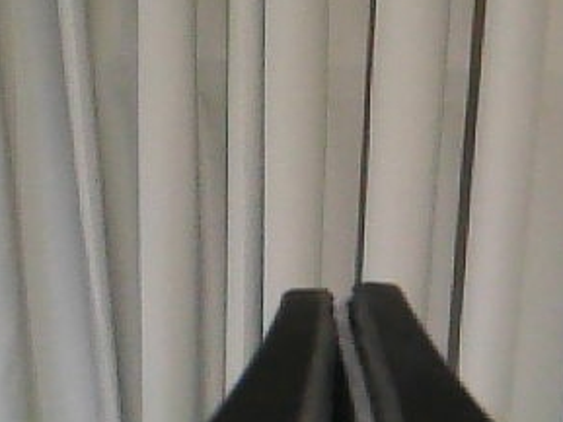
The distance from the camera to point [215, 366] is 113.9 cm.
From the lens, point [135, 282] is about 109.6 cm away.
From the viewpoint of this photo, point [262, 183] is 100.8 cm away.
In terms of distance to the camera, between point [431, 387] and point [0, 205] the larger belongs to point [0, 205].
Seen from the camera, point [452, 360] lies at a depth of 110.3 cm.
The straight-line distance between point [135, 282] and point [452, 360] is 36.6 cm.
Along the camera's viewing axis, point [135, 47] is 99.5 cm out.
